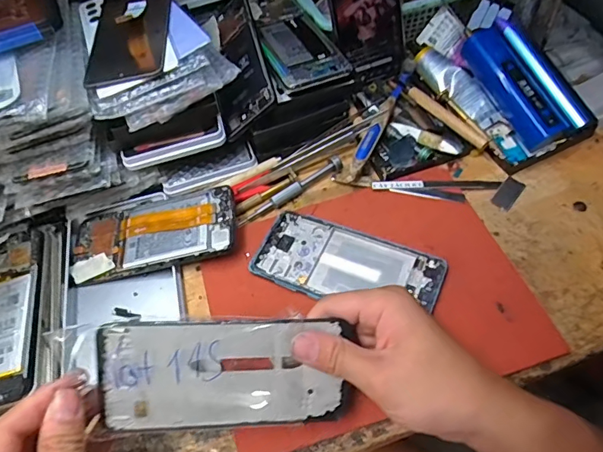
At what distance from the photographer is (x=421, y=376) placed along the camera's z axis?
10.39 inches

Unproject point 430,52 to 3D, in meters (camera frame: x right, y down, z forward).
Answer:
(0.139, -0.187, 0.499)

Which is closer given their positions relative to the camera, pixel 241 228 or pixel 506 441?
pixel 506 441

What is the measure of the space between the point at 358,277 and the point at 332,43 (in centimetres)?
24.7

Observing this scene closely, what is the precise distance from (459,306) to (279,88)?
26.6 centimetres

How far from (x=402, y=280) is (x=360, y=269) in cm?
3.6

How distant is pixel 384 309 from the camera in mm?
289

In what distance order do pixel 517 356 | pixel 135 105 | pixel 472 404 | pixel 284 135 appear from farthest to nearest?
pixel 284 135, pixel 135 105, pixel 517 356, pixel 472 404

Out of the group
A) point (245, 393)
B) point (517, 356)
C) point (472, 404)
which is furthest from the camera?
point (517, 356)

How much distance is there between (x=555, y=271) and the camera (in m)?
0.39

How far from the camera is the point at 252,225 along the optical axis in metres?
0.45

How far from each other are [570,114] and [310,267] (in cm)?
28.7

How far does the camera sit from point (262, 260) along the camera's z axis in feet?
1.36

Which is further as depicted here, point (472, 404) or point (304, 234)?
point (304, 234)

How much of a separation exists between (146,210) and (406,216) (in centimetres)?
24.6

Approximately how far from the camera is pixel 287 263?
1.347 ft

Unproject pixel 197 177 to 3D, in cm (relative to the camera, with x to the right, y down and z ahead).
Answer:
(-10.5, -4.9, 47.0)

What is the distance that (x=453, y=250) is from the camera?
403mm

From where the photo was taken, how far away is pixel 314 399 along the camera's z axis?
31.1 cm

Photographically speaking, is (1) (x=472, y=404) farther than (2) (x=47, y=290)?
No

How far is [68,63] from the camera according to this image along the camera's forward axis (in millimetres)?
404

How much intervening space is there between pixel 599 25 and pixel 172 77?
2.001 feet

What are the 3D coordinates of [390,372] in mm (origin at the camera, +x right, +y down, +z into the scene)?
(51, 85, 267)
